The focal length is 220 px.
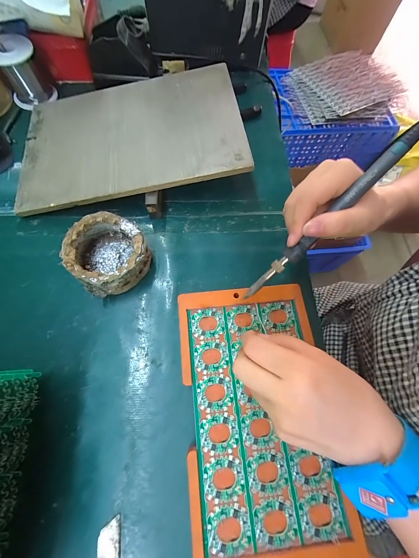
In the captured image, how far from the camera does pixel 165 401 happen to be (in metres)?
0.227

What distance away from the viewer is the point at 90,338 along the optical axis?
0.245 m

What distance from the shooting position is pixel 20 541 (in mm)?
184

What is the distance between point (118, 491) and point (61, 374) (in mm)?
121

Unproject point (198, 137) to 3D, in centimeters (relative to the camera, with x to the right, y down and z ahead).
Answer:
(-1.4, -17.8, 28.3)

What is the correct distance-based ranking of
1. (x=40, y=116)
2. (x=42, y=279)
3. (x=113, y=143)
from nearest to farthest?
(x=42, y=279) < (x=113, y=143) < (x=40, y=116)

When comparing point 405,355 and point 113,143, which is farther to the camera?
point 113,143

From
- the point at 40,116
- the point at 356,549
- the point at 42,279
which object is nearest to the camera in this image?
the point at 356,549

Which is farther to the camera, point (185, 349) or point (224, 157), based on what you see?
point (224, 157)

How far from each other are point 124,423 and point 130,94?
0.421 m

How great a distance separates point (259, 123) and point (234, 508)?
48.4 cm

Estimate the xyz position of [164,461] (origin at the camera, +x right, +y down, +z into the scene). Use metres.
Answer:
(-0.042, 0.171, 0.210)

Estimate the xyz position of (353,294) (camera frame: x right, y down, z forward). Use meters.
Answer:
(0.242, 0.025, 0.377)

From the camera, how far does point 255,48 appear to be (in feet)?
1.253

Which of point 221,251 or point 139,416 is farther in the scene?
point 221,251

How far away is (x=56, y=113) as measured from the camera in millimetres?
329

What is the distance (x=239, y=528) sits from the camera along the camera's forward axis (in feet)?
0.616

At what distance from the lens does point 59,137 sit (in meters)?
0.312

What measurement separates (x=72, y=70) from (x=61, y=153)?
174mm

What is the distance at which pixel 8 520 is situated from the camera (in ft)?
0.597

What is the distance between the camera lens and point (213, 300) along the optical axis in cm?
25.0

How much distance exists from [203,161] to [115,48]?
22.9 centimetres

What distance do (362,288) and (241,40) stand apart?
1.509 feet
